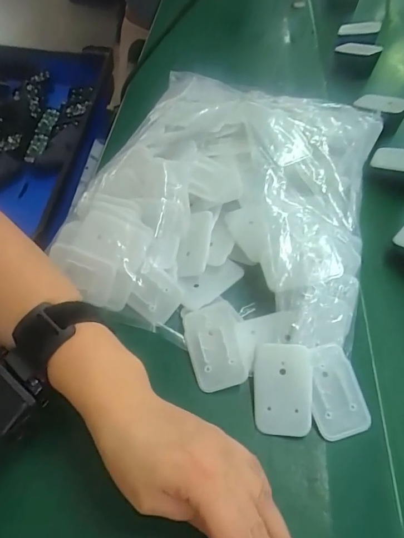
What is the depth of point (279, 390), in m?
0.30
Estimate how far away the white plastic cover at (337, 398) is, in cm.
30.5
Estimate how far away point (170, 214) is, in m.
0.36
